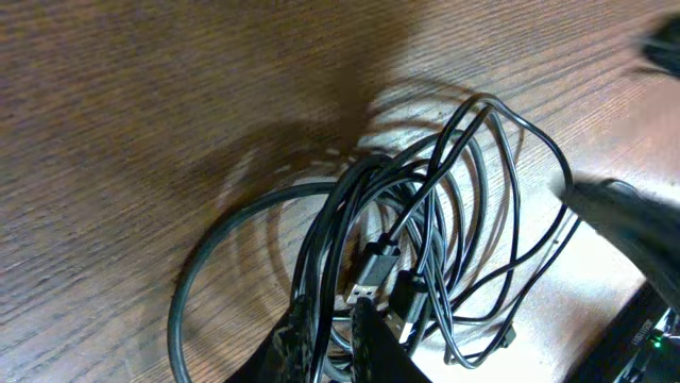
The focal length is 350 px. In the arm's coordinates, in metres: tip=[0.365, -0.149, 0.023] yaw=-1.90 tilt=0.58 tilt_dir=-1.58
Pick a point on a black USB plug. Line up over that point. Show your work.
Black USB plug: at (380, 254)
Going straight down, the gripper lands at: (296, 272)
Gap right in the picture: about 0.035 m
Gap up in the picture: about -0.002 m
Picture right, in the arm's axes = (cos(yaw), sin(yaw)) = (cos(-1.90), sin(-1.90)) = (-0.323, -0.946)
Picture up, in the arm's axes = (-sin(yaw), cos(yaw)) = (0.946, -0.323)
Move = gap right * picture right + gap up * picture up = 0.035 * (-0.323, -0.946) + (-0.002) * (0.946, -0.323) = (-0.013, -0.032) m
New position = tip + move = (0.365, -0.149) + (-0.013, -0.032) = (0.352, -0.181) m
Distance to move = sqrt((-0.013)^2 + (-0.032)^2) = 0.035 m
Lined up before moving (within 0.02 m)? 0.035 >= 0.02, so no
